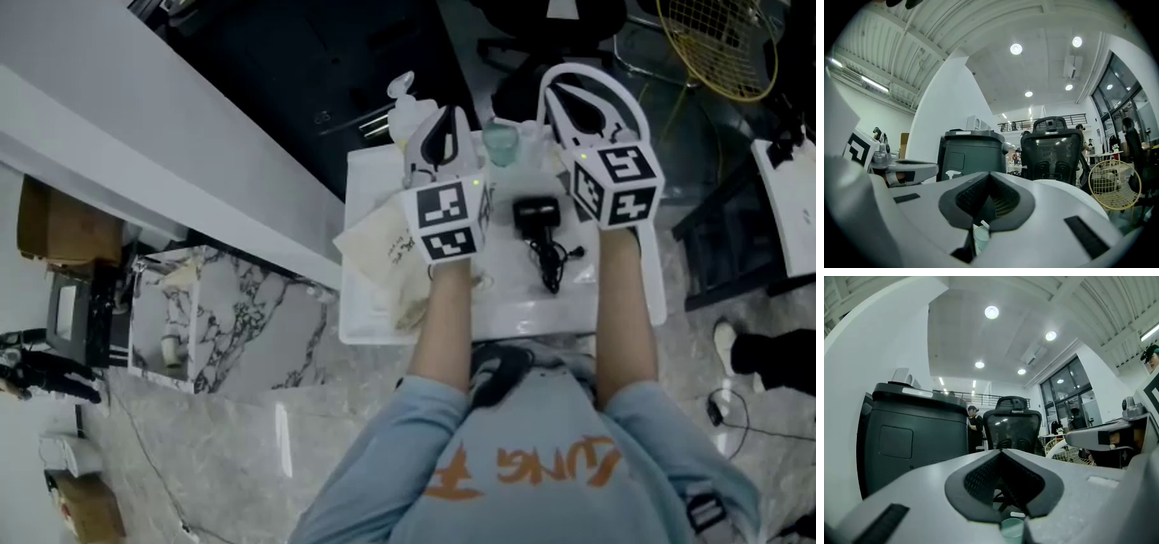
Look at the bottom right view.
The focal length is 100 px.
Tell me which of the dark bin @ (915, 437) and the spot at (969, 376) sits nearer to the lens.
The dark bin @ (915, 437).
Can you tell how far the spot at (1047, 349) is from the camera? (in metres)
About 4.16 metres.
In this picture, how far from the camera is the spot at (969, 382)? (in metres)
About 6.45 metres.
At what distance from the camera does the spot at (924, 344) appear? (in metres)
About 2.07 metres.
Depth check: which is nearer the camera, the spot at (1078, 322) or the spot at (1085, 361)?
The spot at (1078, 322).
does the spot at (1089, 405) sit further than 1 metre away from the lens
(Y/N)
Y.
